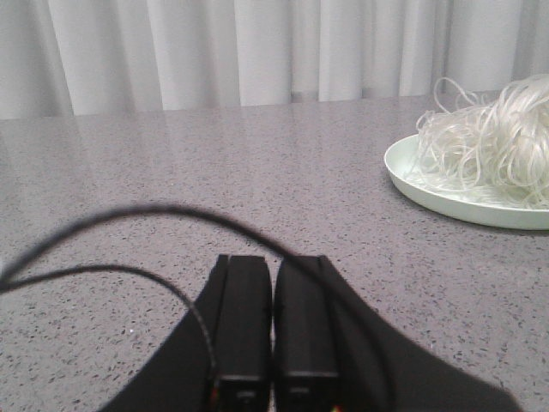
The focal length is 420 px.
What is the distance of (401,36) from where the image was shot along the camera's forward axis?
0.67m

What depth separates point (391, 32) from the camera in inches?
26.61

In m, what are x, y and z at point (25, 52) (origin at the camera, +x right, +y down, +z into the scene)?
(-0.406, -0.218, 0.688)

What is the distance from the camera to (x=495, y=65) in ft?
2.20

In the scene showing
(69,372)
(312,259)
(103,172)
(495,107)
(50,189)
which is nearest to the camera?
(312,259)

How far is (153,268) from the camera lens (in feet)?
0.92

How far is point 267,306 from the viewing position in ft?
0.31

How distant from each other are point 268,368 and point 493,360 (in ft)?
0.53

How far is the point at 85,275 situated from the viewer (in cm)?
27.9

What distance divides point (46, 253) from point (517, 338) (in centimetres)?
29.2

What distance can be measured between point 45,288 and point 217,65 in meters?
0.52

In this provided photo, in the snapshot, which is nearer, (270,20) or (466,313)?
(466,313)

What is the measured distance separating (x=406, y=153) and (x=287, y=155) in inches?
4.97

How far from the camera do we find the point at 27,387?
7.77 inches

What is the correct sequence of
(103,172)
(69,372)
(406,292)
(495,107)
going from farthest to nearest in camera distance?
(103,172)
(495,107)
(406,292)
(69,372)

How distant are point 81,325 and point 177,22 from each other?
0.54 m

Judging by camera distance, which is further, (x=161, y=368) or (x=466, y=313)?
(x=466, y=313)

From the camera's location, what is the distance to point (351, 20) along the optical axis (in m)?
0.66

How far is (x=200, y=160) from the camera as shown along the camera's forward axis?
18.60 inches

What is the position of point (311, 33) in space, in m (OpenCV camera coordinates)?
(0.059, -0.247, 0.682)

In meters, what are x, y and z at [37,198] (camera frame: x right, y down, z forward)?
(-0.226, 0.011, 0.404)

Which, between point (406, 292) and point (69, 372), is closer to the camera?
point (69, 372)

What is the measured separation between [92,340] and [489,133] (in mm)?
306
